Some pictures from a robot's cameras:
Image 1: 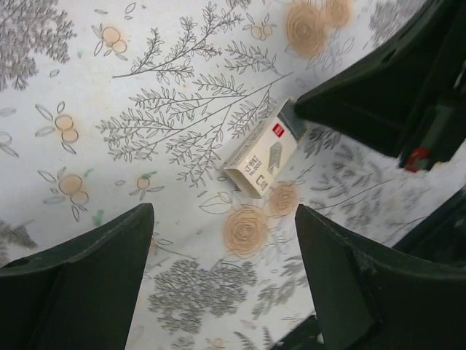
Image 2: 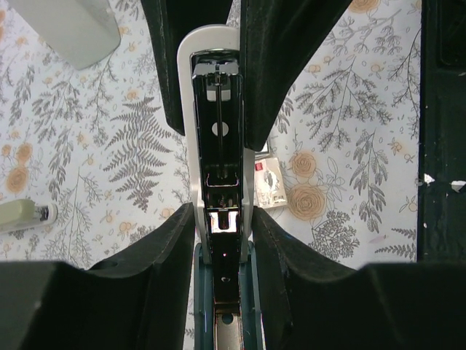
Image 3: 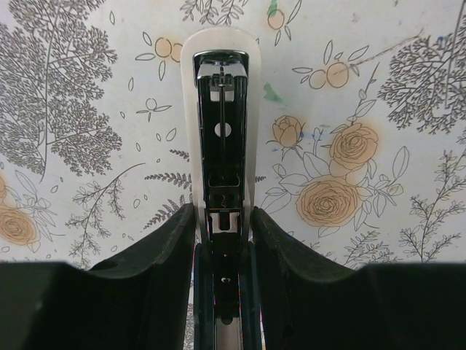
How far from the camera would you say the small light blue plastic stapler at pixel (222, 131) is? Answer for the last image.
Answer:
103mm
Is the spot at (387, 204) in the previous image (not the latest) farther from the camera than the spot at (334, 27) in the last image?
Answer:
yep
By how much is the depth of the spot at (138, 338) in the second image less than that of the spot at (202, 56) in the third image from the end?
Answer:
136mm
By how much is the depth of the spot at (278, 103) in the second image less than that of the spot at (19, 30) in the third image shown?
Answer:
45mm
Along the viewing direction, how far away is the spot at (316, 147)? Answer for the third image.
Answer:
167mm
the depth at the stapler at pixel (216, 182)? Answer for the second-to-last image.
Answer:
113mm
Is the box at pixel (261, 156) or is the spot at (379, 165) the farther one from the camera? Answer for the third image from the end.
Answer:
the spot at (379, 165)
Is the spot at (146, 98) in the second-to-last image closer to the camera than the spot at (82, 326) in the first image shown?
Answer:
nope
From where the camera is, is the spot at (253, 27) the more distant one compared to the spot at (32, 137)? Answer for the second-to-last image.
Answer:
nope
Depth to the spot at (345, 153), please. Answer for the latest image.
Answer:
167mm
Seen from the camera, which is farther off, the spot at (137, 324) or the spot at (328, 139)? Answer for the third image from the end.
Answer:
the spot at (328, 139)
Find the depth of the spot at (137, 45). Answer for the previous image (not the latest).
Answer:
417mm
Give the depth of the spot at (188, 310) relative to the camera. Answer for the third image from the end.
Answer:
211mm
